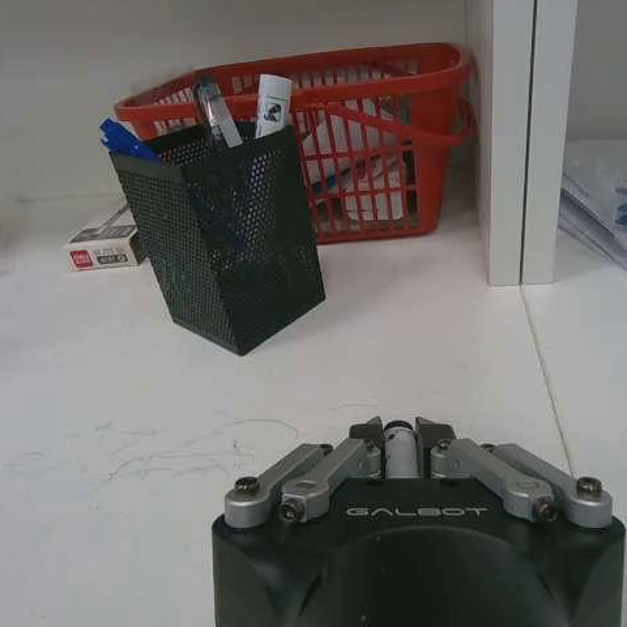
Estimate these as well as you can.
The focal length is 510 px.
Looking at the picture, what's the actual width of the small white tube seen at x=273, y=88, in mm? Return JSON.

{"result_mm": 16}

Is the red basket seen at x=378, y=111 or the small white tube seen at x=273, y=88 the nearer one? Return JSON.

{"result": "small white tube"}

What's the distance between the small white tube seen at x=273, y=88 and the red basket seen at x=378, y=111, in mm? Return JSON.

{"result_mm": 87}

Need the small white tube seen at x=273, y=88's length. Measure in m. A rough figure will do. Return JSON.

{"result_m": 0.03}

